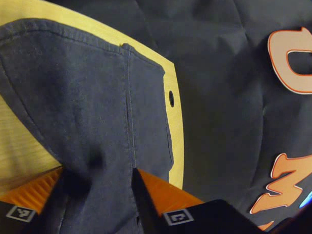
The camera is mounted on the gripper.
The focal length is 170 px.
<question>Pixel [209, 180] farther than pixel [137, 142] by? Roughly is fine. Tell me briefly.</question>
<answer>Roughly 16 in.</answer>
<question>Pixel [131, 125] farther than pixel [6, 186] by? Roughly is fine. Tell me briefly.</question>
<answer>Roughly 7 in.</answer>
<question>Pixel [97, 84] farther than the jeans seen at [83, 110] by? Roughly is fine. Tell me briefly.</question>
<answer>Roughly 1 in.</answer>
<question>Pixel [164, 71] farther than pixel [16, 109] by? Roughly is fine. Tell me briefly.</question>
<answer>Roughly 15 in.</answer>
<question>Between pixel [137, 142] and the jeans seen at [83, 110], how far is it? Roughly is fine. Tell me briefly.</question>
<answer>It comes to 5 in.</answer>
<question>how far is it pixel [97, 84] to pixel [16, 109]
Roughly is fine. Tell me briefly.</question>
<answer>~4 in</answer>
